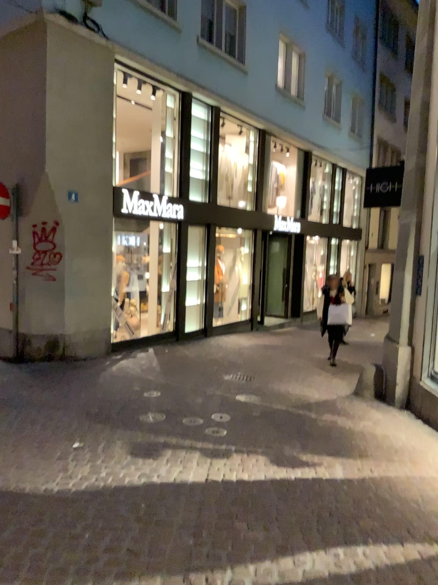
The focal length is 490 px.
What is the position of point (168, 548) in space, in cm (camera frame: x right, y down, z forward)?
(-26, 136, 253)

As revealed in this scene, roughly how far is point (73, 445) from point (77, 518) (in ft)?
3.97

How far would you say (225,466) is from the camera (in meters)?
3.66

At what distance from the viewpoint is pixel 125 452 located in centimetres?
386

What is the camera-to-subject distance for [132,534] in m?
2.65

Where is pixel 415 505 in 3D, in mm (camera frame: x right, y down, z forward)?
(1265, 1403, 3121)

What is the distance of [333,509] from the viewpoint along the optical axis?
119 inches

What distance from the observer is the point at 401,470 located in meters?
3.66

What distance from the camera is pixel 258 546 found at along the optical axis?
8.49 feet

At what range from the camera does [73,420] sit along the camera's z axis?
455cm

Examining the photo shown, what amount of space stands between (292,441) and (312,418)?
29.7 inches

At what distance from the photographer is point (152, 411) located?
16.3 ft

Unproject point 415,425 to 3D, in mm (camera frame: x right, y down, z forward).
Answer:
(1970, 1387, 4859)

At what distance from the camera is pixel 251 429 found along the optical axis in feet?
14.9
